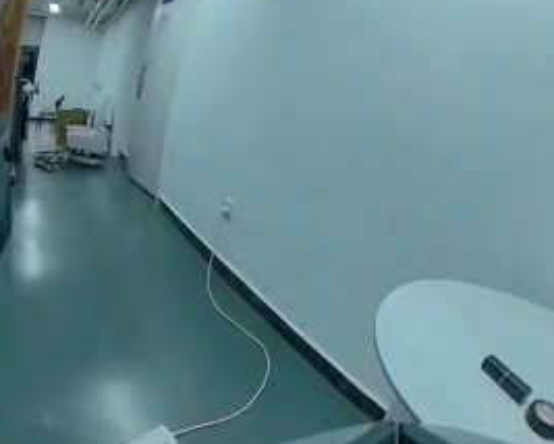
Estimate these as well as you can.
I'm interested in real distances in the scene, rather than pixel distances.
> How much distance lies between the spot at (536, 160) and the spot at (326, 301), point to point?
About 92 cm.
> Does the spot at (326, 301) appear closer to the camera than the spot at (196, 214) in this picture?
Yes.
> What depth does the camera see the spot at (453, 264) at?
About 79 cm.
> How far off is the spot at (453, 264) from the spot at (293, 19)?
About 132 cm.
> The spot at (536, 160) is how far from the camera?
About 60 cm.
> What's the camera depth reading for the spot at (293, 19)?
About 141 cm.
